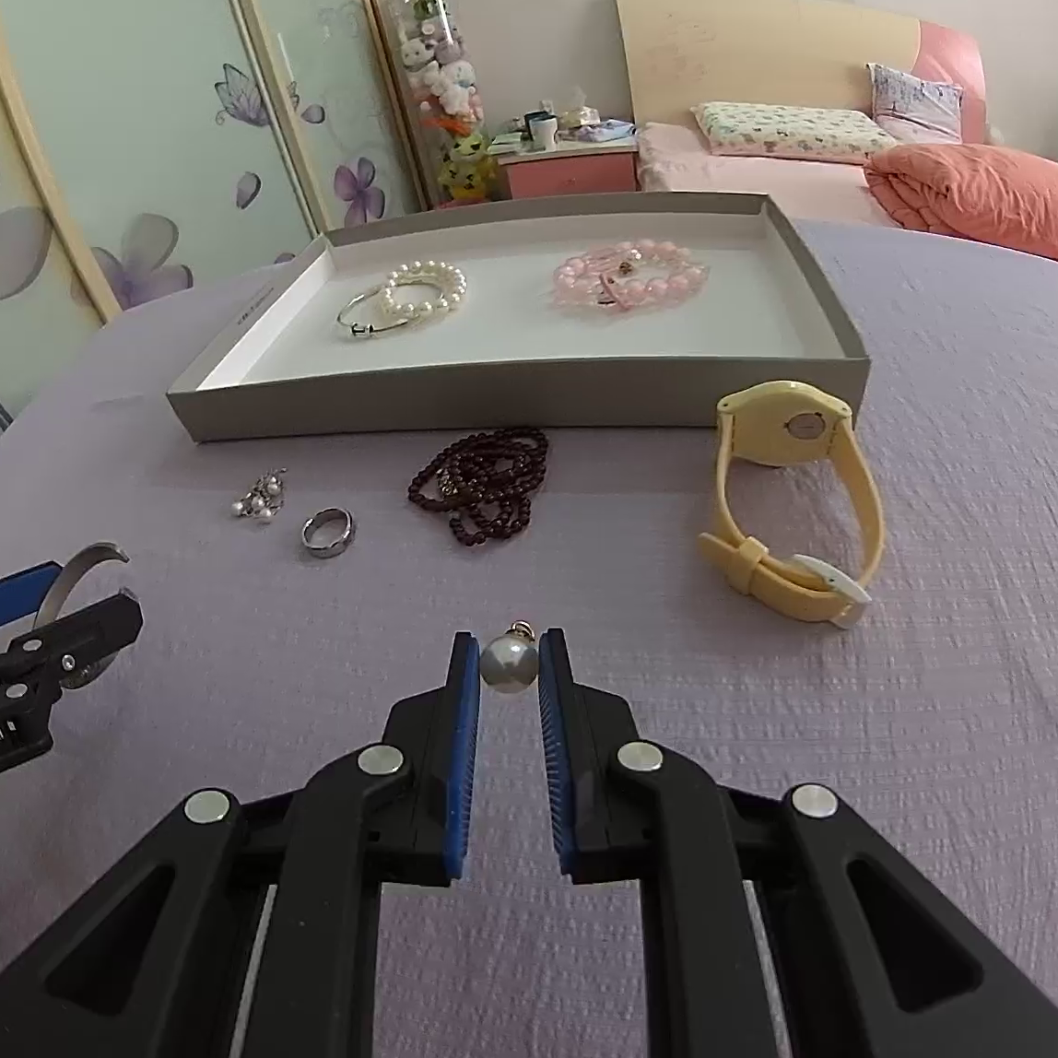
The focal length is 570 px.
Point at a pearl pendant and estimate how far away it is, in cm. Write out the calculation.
Pixel: (508, 663)
Edges: (509, 628), (509, 692)
Span in the image = 692 - 628 = 64 px
True span: about 1.4 cm
Distance from the camera = focal length * true span / span in the image = 570 * 1.4 / 64 = 12.5 cm
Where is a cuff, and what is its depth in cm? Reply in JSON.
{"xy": [81, 568], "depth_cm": 19.0}
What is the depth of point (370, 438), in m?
0.248
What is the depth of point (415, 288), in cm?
34.4
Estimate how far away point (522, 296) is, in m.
0.310
